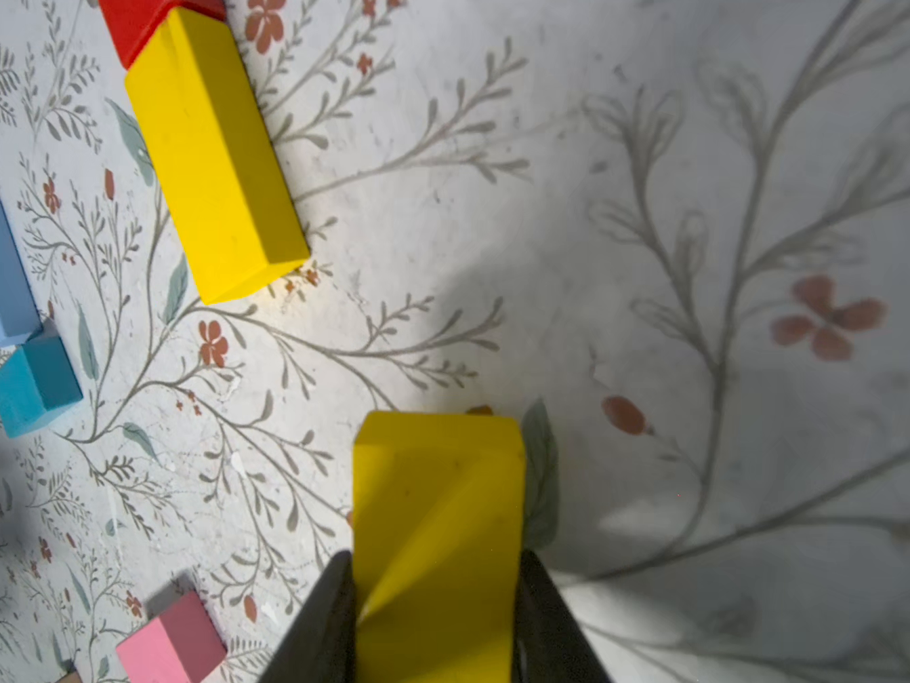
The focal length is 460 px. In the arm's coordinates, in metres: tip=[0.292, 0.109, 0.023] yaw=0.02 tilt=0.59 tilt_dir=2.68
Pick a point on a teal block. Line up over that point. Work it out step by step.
Teal block: at (32, 386)
Going straight down, the gripper lands at: (442, 575)
Error right in the image ~ -0.205 m
Error up in the image ~ 0.000 m
Image right, in the arm's axes = (cos(yaw), sin(yaw)) = (cos(0.02), sin(0.02)) = (1.000, 0.020)
Image up, in the arm's axes = (-sin(yaw), cos(yaw)) = (-0.020, 1.000)
Move = error right * image right + error up * image up = -0.205 * (1.000, 0.020) + 0.000 * (-0.020, 1.000) = (-0.205, -0.004) m
Target = tip + move = (0.292, 0.109) + (-0.205, -0.004) = (0.087, 0.105) m
Distance to move = sqrt((-0.205)**2 + (-0.004)**2) = 0.205 m
Already lined up (within 0.02 m)? 0.205 >= 0.02, so no
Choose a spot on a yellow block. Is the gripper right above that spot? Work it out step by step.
Yellow block: at (190, 87)
Going straight down, the gripper lands at: (442, 575)
Error right in the image ~ -0.068 m
Error up in the image ~ 0.096 m
Image right, in the arm's axes = (cos(yaw), sin(yaw)) = (cos(0.02), sin(0.02)) = (1.000, 0.020)
Image up, in the arm's axes = (-sin(yaw), cos(yaw)) = (-0.020, 1.000)
Move = error right * image right + error up * image up = -0.068 * (1.000, 0.020) + 0.096 * (-0.020, 1.000) = (-0.070, 0.095) m
Target = tip + move = (0.292, 0.109) + (-0.070, 0.095) = (0.222, 0.204) m
Distance to move = sqrt((-0.070)**2 + 0.095**2) = 0.118 m
Lined up (within 0.02 m)? 0.118 >= 0.02, so no
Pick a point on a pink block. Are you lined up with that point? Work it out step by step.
Pink block: at (171, 652)
Going straight down, the gripper lands at: (442, 575)
Error right in the image ~ -0.121 m
Error up in the image ~ -0.085 m
Image right, in the arm's axes = (cos(yaw), sin(yaw)) = (cos(0.02), sin(0.02)) = (1.000, 0.020)
Image up, in the arm's axes = (-sin(yaw), cos(yaw)) = (-0.020, 1.000)
Move = error right * image right + error up * image up = -0.121 * (1.000, 0.020) + (-0.085) * (-0.020, 1.000) = (-0.119, -0.087) m
Target = tip + move = (0.292, 0.109) + (-0.119, -0.087) = (0.173, 0.022) m
Distance to move = sqrt((-0.119)**2 + (-0.087)**2) = 0.147 m
Lined up (within 0.02 m)? 0.147 >= 0.02, so no
